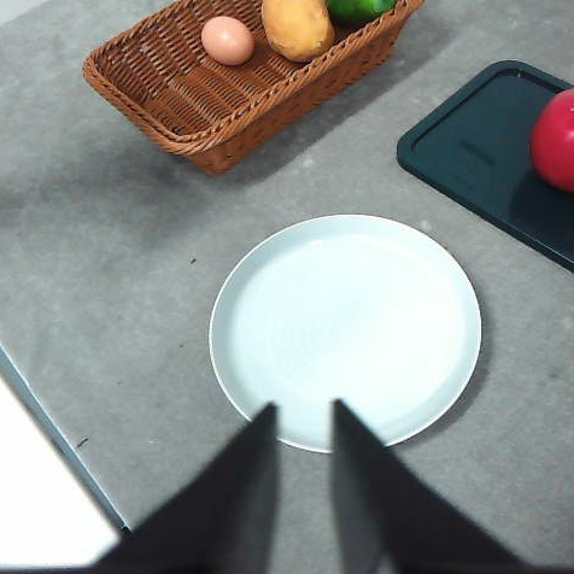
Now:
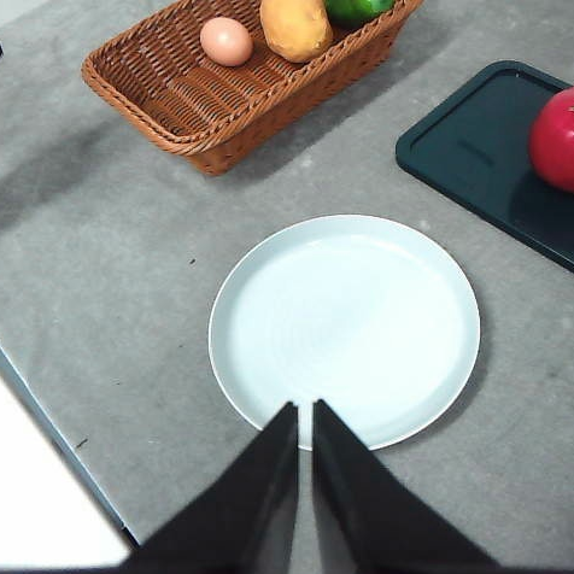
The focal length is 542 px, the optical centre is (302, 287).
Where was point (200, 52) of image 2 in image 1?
[201, 51]
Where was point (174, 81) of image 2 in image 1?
[175, 80]
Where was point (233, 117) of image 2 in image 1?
[234, 116]
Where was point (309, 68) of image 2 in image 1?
[310, 67]
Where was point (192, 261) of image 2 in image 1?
[193, 260]
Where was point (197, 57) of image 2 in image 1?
[198, 56]
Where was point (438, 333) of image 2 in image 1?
[439, 333]
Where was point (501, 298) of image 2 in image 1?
[502, 298]
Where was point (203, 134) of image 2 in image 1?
[204, 133]
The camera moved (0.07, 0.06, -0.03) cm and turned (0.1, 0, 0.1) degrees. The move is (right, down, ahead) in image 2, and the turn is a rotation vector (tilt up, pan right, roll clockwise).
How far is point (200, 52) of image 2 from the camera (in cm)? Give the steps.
Match in image 1: (201, 51)
Lens distortion: small
Corrected for the turn = (201, 51) rotated by (-0.1, 0, -0.1) degrees = (201, 52)
Shift in x = 201 − 200 = 1 px, too small to triangulate
Estimated depth ≈ 57.1 cm
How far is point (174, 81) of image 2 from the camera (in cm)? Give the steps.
Match in image 1: (175, 80)
Lens distortion: small
Corrected for the turn = (175, 80) rotated by (-0.1, 0, -0.1) degrees = (175, 81)
Shift in x = 175 − 174 = 1 px, too small to triangulate
Estimated depth ≈ 56.6 cm
